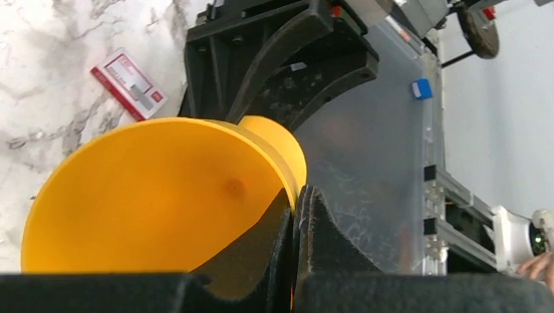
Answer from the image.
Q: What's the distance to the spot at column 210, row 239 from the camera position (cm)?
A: It's about 16.3 cm away.
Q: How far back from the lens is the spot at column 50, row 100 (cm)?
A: Approximately 40.0 cm.
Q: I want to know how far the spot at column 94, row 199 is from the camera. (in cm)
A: The spot at column 94, row 199 sits about 15.5 cm away.
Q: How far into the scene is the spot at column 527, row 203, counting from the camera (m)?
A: 2.089 m or so.
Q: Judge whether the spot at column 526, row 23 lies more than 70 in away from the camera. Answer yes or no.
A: yes
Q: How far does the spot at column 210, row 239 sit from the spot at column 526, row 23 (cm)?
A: About 286.9 cm.
